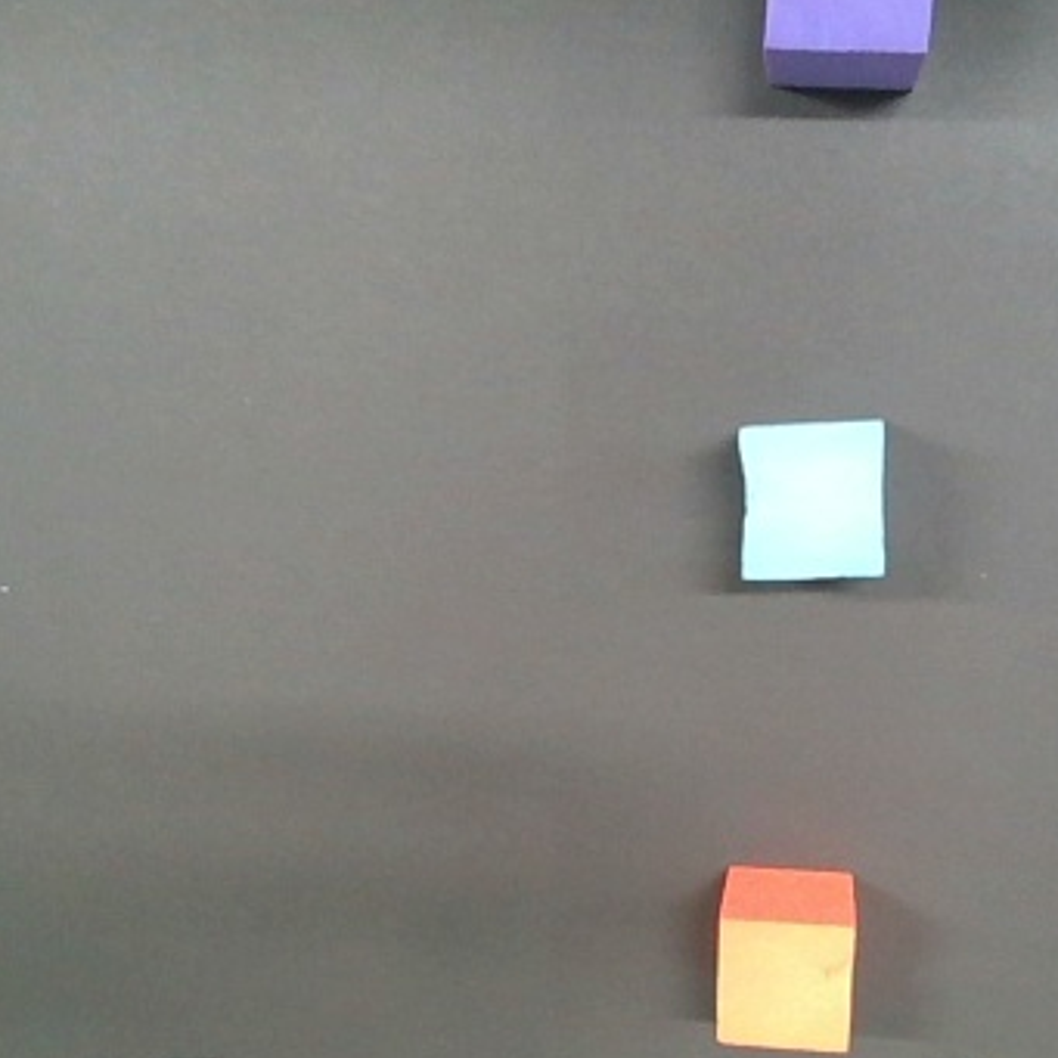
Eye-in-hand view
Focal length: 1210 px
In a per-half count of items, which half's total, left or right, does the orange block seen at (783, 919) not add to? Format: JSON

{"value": "left"}

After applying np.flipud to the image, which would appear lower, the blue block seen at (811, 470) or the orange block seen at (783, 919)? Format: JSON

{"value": "the blue block"}

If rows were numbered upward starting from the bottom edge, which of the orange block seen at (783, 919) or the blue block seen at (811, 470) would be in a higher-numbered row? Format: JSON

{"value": "the blue block"}

